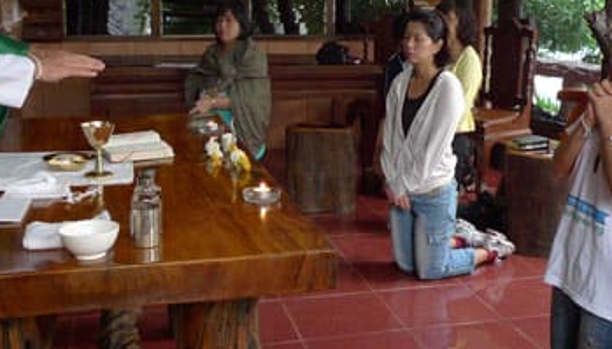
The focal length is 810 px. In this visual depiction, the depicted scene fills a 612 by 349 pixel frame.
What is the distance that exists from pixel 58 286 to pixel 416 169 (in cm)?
287

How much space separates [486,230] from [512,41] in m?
2.20

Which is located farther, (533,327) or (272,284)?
(533,327)

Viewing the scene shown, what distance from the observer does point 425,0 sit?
29.5ft

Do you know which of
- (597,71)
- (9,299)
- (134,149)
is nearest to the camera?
(9,299)

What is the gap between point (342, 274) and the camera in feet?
15.3

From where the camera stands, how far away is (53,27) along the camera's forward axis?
8050 mm

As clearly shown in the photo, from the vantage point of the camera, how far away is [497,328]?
12.8ft

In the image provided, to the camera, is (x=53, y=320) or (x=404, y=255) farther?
(x=404, y=255)

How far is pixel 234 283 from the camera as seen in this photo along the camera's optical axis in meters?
1.84

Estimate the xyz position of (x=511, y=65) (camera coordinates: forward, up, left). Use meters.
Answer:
(6.87, 0.94, -1.78)

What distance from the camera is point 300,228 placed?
6.83 feet

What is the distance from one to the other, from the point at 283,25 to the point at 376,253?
440 centimetres

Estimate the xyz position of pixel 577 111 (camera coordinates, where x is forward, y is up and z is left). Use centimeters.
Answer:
(559, 44, -192)

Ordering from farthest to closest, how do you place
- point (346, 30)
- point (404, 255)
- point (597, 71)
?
point (597, 71)
point (346, 30)
point (404, 255)

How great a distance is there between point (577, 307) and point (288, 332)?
4.62 ft

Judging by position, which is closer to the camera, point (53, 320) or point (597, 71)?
point (53, 320)

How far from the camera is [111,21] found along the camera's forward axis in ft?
27.5

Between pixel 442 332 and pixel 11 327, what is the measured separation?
228cm

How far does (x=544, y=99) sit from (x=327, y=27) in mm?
5906

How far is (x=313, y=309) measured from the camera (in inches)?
163

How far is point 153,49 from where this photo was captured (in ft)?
27.6

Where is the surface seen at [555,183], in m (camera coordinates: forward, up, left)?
(4.93, -0.05, -1.54)
